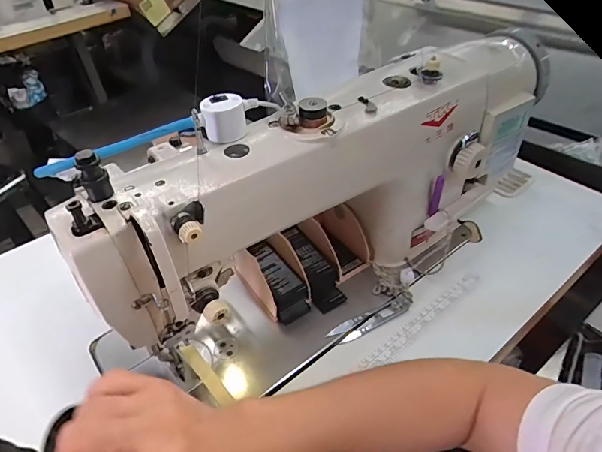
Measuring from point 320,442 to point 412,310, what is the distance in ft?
0.829

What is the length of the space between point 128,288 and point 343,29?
0.638 metres

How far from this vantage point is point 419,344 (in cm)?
48.0

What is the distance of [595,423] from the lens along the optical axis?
25.4cm

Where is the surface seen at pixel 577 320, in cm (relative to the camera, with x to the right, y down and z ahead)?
(66.2, 22.6, 102.8)

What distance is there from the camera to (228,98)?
369 mm

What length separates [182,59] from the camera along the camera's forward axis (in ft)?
5.971

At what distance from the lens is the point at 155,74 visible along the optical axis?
179.0cm

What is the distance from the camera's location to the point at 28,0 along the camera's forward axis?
55.40 inches

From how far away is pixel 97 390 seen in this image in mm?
238

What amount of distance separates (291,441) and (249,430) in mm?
30

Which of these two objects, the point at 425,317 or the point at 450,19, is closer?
the point at 425,317

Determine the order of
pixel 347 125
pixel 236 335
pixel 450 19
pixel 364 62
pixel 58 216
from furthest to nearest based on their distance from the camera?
1. pixel 450 19
2. pixel 364 62
3. pixel 236 335
4. pixel 347 125
5. pixel 58 216

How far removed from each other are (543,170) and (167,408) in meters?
0.718

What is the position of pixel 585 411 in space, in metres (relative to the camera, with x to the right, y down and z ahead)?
(0.177, 0.115, 0.267)

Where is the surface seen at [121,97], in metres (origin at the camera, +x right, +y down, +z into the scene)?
(-0.777, -0.557, 1.856)

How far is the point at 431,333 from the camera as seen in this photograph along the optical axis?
1.599 ft

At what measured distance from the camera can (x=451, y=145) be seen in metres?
0.486

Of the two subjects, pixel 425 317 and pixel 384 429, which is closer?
pixel 384 429

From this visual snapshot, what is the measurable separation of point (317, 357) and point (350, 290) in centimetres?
9.7

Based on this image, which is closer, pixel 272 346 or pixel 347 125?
pixel 347 125

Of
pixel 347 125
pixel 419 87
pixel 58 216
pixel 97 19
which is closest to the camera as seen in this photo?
pixel 58 216

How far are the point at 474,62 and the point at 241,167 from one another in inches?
12.99
